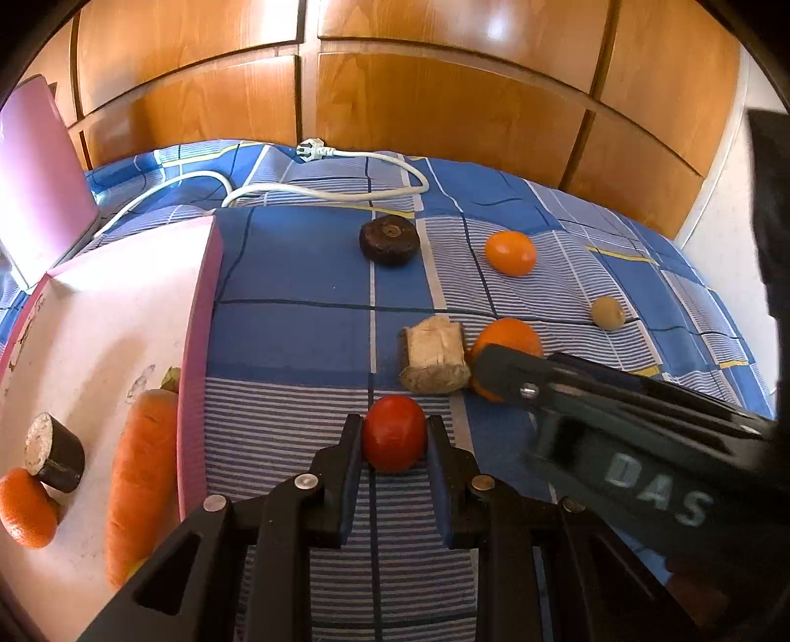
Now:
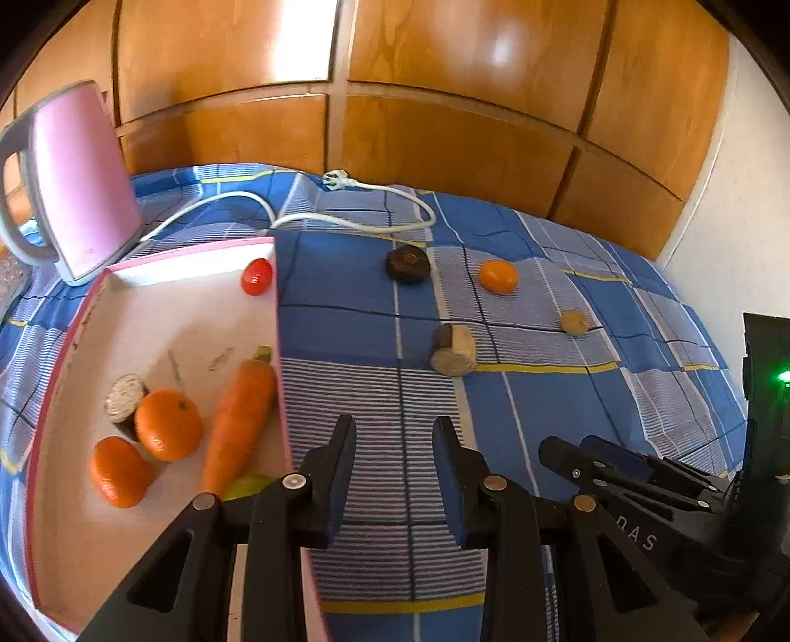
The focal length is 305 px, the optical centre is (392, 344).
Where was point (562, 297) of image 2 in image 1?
[589, 279]
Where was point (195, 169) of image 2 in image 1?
[156, 153]
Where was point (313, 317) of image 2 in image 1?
[256, 317]
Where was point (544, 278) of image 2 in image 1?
[565, 256]
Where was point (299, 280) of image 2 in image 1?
[246, 268]
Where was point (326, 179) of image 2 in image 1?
[300, 150]
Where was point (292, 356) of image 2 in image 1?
[221, 376]
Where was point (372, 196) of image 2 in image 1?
[350, 163]
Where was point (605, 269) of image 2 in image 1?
[630, 248]
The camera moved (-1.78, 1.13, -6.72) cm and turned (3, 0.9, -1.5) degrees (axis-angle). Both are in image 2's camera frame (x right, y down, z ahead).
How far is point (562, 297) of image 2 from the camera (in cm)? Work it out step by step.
Match in image 1: (589, 279)
Lens distortion: too large to triangulate
Estimated depth: about 28.6 cm
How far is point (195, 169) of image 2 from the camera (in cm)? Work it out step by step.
Match in image 1: (156, 153)
Lens distortion: too large to triangulate
Estimated depth: about 32.2 cm
